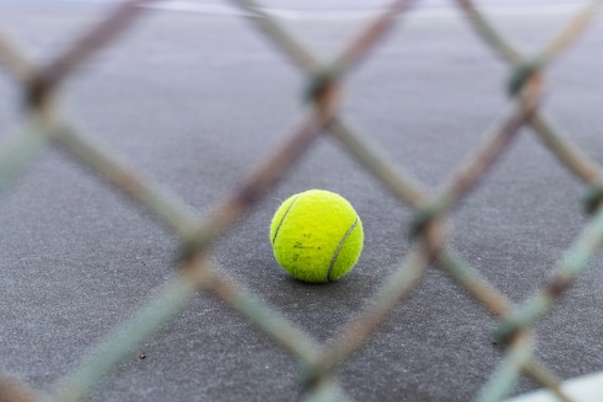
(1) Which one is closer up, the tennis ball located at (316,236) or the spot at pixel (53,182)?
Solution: The tennis ball located at (316,236).
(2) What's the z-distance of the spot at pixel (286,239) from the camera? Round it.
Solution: 0.85 m.
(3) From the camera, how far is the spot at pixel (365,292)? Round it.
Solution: 0.85 m.
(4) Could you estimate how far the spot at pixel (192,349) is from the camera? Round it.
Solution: 0.75 m.
